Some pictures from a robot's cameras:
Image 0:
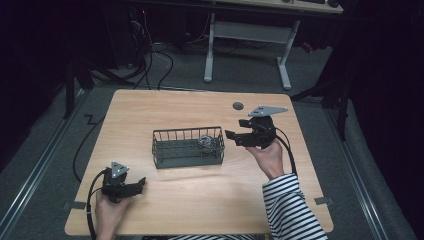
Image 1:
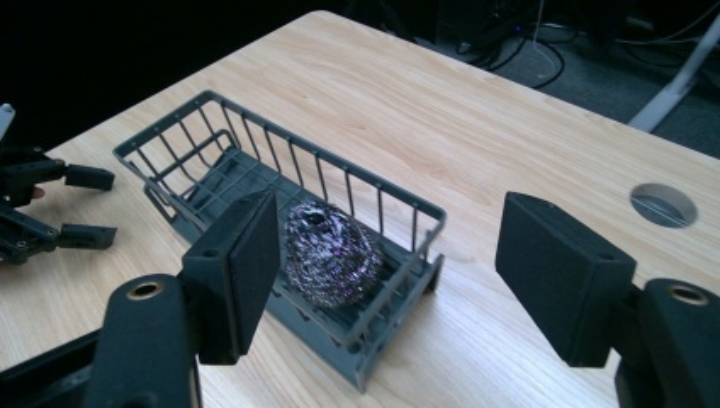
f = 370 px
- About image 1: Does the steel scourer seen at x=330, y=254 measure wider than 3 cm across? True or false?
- True
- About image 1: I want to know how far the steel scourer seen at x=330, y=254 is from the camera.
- 20.4 cm
